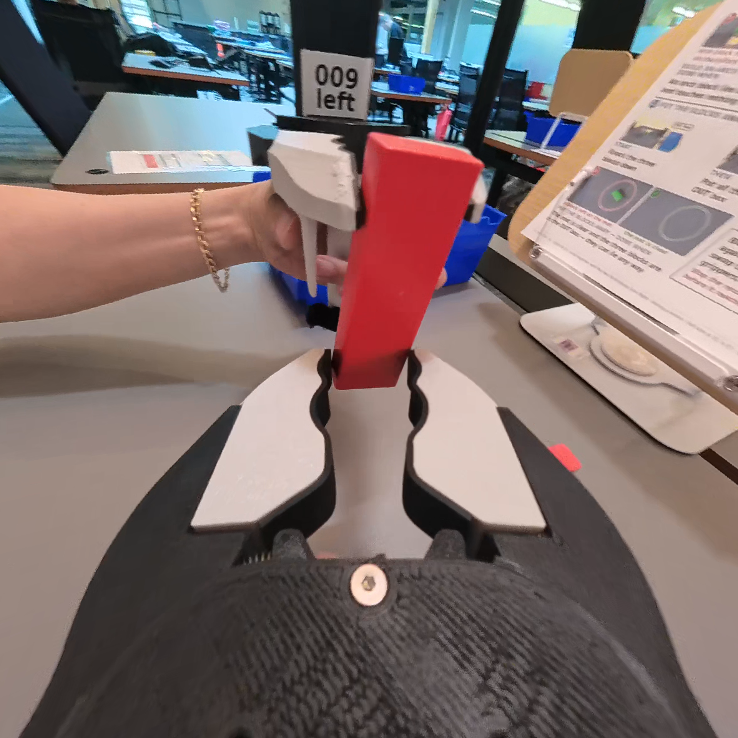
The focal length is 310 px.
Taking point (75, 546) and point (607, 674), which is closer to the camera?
point (607, 674)

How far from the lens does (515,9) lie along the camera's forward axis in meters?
0.602

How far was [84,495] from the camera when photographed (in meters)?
0.211

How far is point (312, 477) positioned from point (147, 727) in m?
0.042

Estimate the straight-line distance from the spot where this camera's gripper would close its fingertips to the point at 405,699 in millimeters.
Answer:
117

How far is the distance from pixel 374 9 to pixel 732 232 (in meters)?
0.290

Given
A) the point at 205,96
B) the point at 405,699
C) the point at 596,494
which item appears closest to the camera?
the point at 405,699

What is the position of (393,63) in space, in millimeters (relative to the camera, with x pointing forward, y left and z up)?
(4144, -327, 4093)

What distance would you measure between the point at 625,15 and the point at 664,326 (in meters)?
1.708

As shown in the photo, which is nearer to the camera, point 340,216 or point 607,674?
point 607,674

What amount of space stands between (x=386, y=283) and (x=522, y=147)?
203.6 centimetres

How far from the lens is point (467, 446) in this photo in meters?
0.081

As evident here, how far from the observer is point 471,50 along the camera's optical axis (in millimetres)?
4858

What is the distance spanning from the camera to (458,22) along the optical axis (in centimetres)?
488.4

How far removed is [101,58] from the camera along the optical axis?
82.49 inches

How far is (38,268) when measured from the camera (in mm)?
213

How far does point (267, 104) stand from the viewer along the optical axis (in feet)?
4.777

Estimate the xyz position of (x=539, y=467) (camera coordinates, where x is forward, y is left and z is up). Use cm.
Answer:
(7.5, -4.1, -2.4)

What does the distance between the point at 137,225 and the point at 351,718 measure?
27.9cm

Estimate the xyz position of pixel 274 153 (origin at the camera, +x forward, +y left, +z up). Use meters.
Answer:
(0.106, 0.032, 0.074)

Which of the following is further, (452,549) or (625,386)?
(625,386)

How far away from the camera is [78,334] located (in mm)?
314

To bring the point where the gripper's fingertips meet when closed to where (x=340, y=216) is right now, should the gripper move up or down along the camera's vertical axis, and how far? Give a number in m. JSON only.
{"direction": "up", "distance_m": 0.035}

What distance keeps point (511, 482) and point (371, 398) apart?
0.231 metres

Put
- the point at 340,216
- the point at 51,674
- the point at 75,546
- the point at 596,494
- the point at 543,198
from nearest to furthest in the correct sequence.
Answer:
1. the point at 340,216
2. the point at 51,674
3. the point at 75,546
4. the point at 596,494
5. the point at 543,198

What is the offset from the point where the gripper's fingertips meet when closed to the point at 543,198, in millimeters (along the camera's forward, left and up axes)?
(201, -194, 182)

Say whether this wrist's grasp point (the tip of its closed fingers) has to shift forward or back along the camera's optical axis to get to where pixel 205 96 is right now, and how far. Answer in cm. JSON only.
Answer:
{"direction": "forward", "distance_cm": 215.9}
